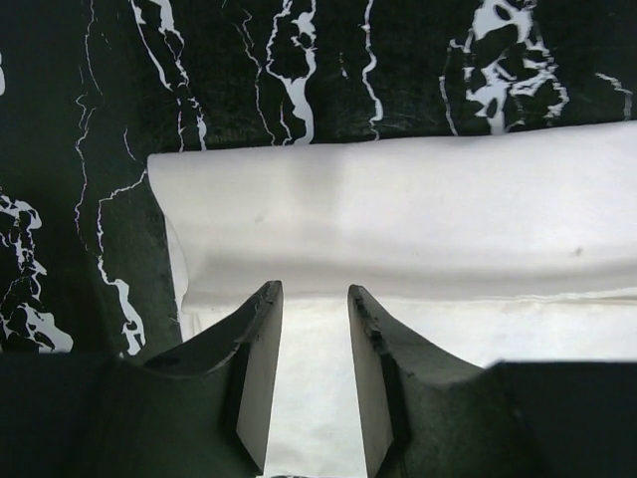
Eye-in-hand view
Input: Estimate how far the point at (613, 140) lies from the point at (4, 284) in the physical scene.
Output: Somewhere around 34.7 centimetres.
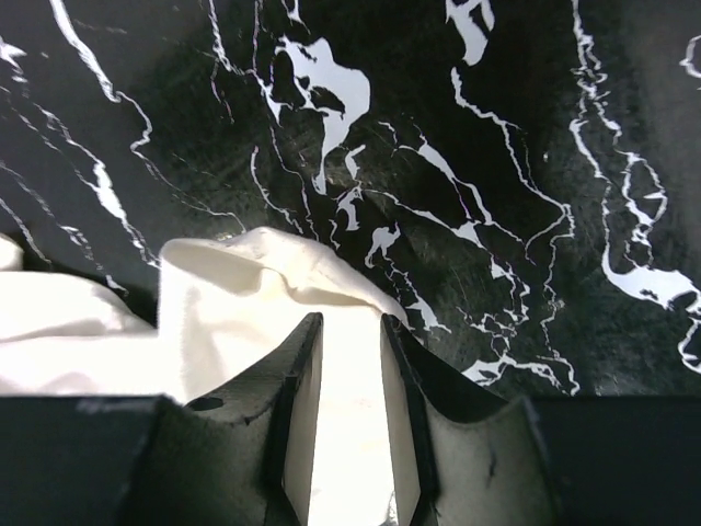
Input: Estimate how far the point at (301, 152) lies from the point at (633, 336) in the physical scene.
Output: Somewhere around 15.1 centimetres.
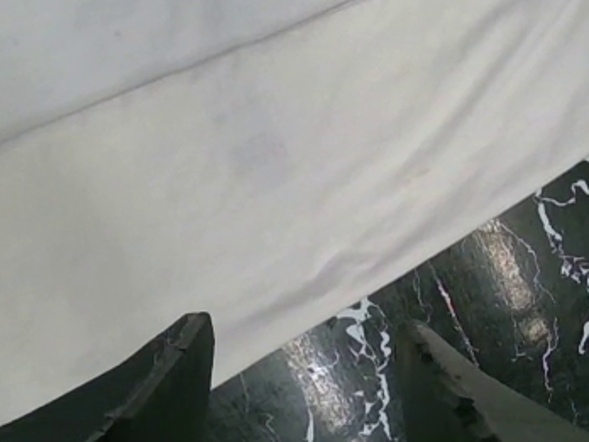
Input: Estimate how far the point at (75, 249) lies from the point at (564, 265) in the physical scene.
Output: Somewhere around 27.0 centimetres.
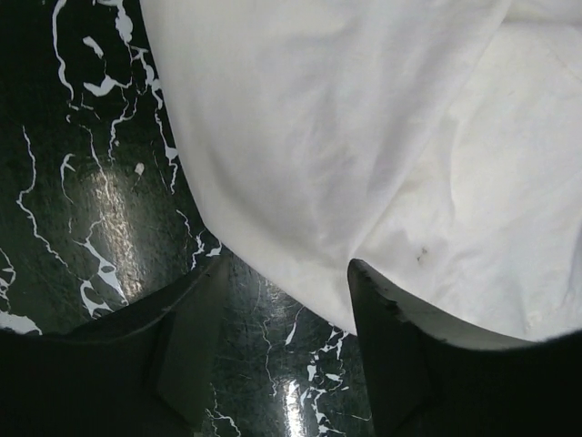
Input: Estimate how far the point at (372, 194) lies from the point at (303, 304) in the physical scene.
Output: Somewhere around 9.2 centimetres.
